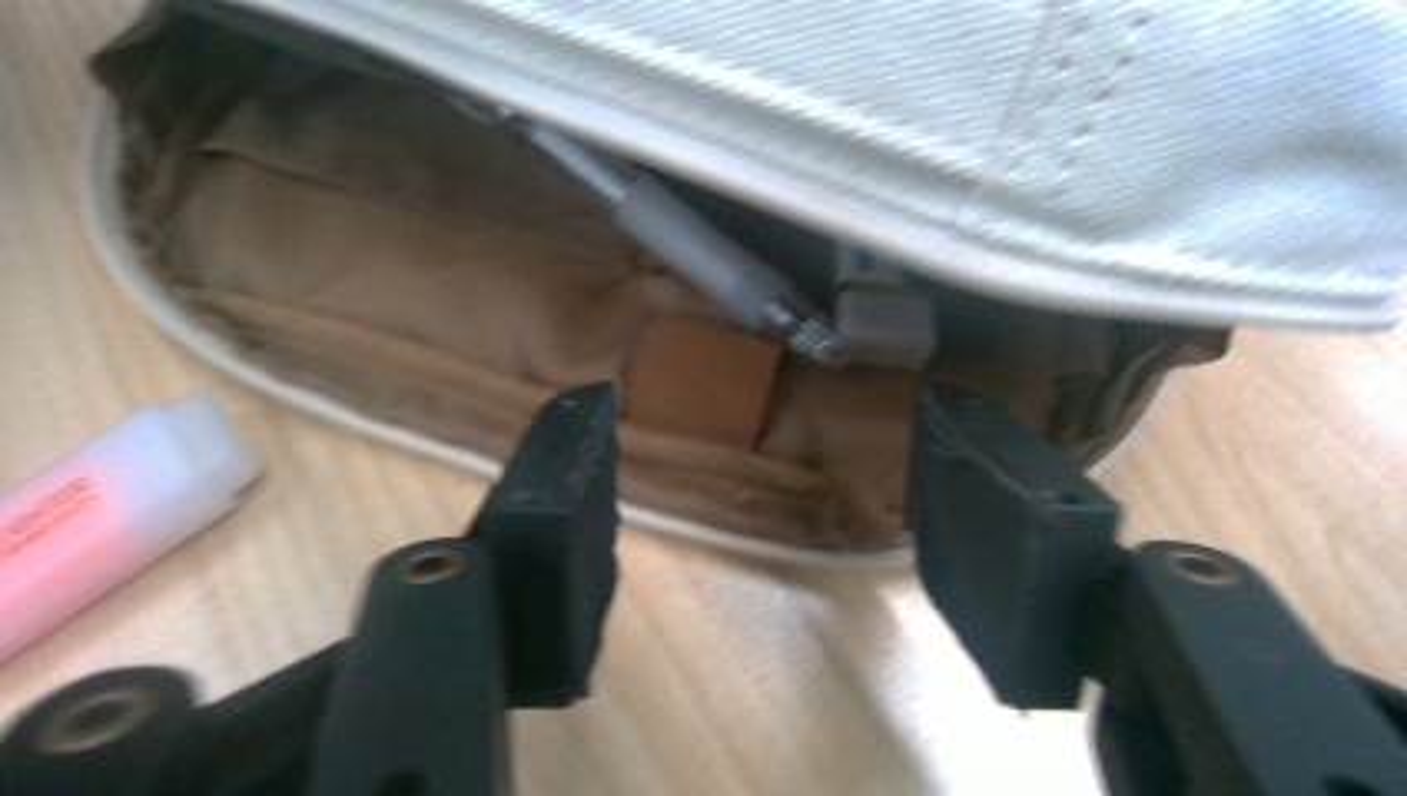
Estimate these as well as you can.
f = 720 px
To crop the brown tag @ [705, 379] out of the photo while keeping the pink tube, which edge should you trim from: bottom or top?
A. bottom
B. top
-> B
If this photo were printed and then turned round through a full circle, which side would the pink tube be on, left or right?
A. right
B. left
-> B
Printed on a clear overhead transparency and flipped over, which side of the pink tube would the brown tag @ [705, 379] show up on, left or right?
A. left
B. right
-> A
